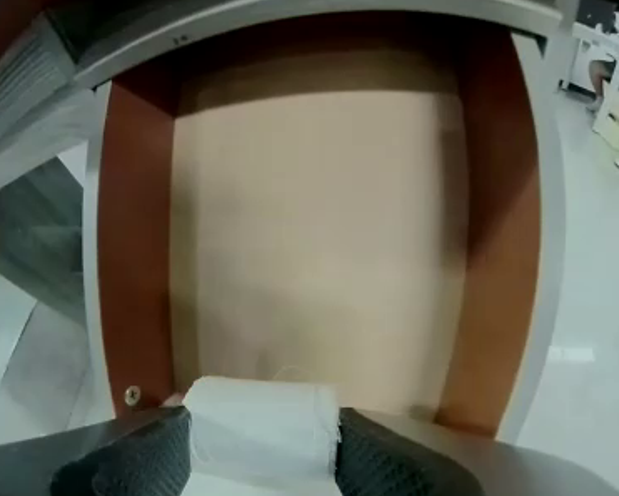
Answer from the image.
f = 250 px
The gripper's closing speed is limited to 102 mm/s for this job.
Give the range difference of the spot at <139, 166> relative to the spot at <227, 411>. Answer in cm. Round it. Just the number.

4

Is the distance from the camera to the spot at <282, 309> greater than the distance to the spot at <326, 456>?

Yes

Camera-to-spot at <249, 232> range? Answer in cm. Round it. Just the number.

14

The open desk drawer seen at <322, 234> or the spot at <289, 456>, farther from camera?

open desk drawer seen at <322, 234>

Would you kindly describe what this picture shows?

A gripper with dark textured fingers holds a rolled white cloth-like item over an open, empty drawer with reddish-brown sides.

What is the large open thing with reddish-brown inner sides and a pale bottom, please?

A drawer

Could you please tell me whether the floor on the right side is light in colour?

Yes, it is.

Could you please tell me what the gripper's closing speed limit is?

The gripper's closing speed is limited to 102 mm/s.

